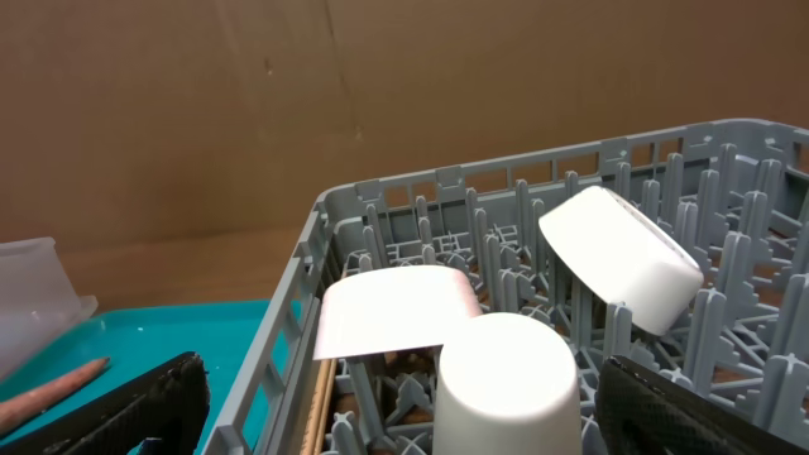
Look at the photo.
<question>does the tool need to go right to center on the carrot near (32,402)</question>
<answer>No.</answer>
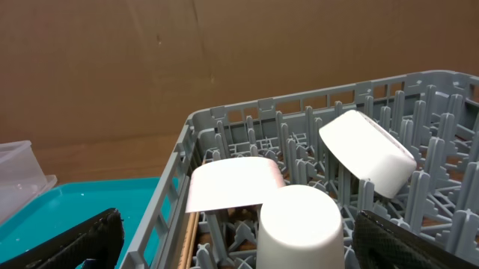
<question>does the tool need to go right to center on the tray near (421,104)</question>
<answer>Yes.</answer>
